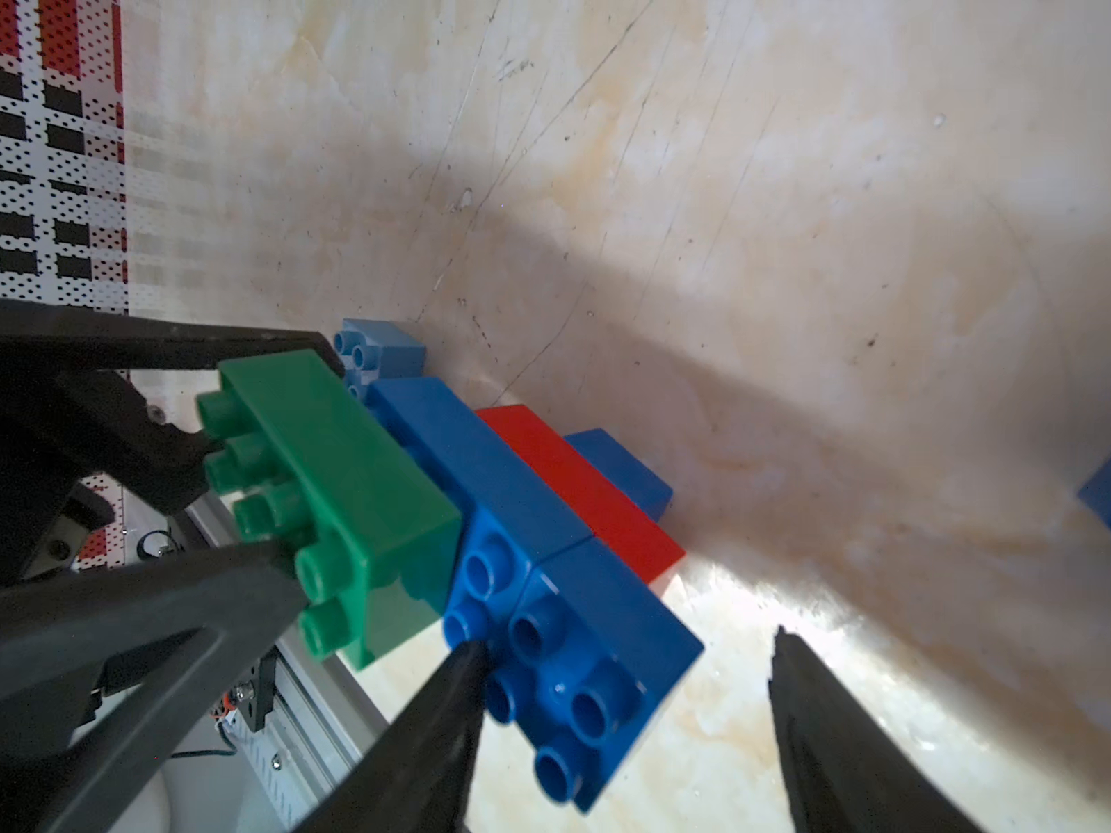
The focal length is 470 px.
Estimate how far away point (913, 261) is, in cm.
10.2
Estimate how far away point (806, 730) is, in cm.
8.1
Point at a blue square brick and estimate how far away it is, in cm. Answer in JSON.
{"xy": [603, 650], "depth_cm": 8.3}
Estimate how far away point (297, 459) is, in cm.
9.1
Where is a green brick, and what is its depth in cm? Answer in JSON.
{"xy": [339, 494], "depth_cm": 8.8}
